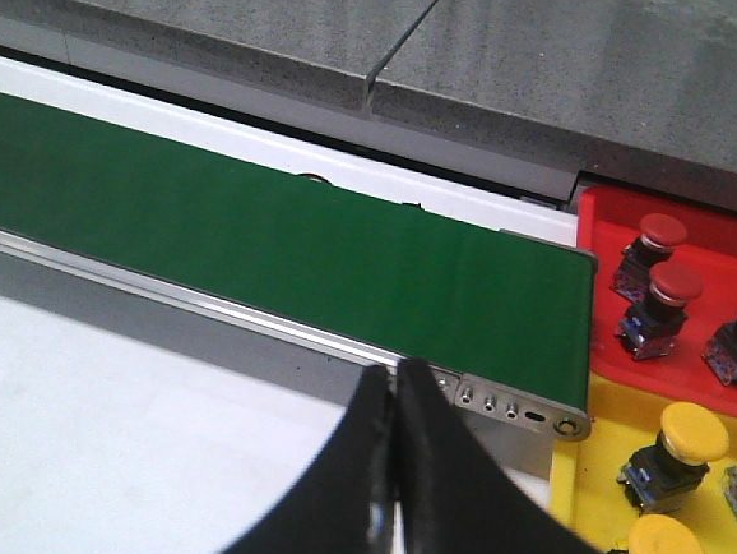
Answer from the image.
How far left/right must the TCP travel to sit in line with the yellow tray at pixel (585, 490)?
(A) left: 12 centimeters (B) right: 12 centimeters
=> (B) right: 12 centimeters
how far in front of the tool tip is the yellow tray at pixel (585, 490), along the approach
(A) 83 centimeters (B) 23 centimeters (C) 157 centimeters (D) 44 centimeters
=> (B) 23 centimeters
